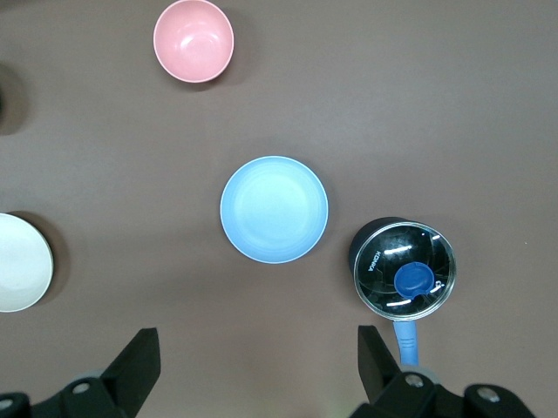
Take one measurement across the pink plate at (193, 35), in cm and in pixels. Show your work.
Actual size: about 13.6 cm
Edge pixels: (153, 41), (233, 41)
Size in pixels = 233 - 153 = 80 px
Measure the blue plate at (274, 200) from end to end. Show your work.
Actual size: about 20.0 cm
Edge pixels: (274, 156), (274, 263)
Size in pixels = 263 - 156 = 107 px
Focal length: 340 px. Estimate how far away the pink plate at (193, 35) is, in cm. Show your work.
Distance from the camera = focal length * actual size / size in pixels = 340 * 13.6 / 80 = 57.8 cm
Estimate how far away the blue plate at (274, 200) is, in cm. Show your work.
Distance from the camera = focal length * actual size / size in pixels = 340 * 20.0 / 107 = 63.6 cm
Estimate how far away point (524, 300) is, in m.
0.650
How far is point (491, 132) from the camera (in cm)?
61.3
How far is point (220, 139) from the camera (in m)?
0.635
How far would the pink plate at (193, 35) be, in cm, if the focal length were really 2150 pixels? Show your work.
Distance from the camera = focal length * actual size / size in pixels = 2150 * 13.6 / 80 = 365.5 cm
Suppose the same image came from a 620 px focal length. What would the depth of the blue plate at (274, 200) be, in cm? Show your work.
Distance from the camera = focal length * actual size / size in pixels = 620 * 20.0 / 107 = 115.9 cm
